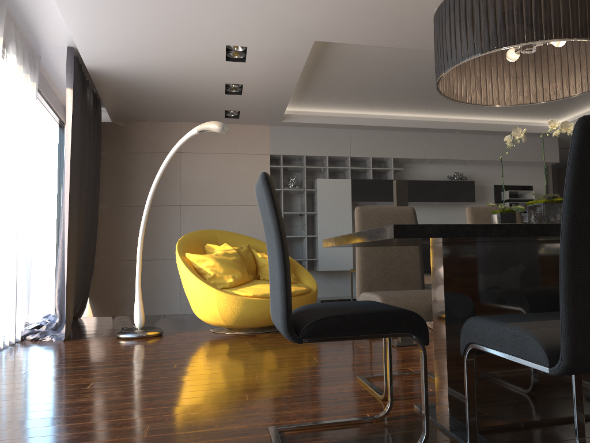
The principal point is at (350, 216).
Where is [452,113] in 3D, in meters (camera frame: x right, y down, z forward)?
(1.45, -1.47, 7.23)

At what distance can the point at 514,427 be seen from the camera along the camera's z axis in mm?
1968

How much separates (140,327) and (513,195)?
6.16 metres

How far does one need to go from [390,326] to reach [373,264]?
1125mm

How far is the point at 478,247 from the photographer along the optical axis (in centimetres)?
199

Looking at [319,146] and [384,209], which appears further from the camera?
[319,146]

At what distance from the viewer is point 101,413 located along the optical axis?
2.27m

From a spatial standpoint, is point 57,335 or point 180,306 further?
point 180,306

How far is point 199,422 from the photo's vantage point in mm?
2112

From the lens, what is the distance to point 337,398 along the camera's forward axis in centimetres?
243

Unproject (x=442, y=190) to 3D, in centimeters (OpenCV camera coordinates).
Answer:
(135, -38, 750)

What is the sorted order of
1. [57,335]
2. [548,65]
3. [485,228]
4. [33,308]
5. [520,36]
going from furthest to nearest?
1. [33,308]
2. [57,335]
3. [548,65]
4. [520,36]
5. [485,228]

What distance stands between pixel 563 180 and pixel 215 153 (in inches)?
301

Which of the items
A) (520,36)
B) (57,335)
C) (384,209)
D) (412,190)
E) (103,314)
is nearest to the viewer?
(520,36)

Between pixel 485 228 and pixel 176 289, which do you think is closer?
pixel 485 228

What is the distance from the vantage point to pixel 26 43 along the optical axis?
464 cm

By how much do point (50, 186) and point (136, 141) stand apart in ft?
3.81

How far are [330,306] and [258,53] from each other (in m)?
3.25

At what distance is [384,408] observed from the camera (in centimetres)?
225

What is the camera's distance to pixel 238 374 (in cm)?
298

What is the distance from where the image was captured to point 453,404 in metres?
1.91

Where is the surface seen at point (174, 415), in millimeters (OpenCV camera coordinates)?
(-773, 870, 2224)

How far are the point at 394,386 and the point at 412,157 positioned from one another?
16.9 ft
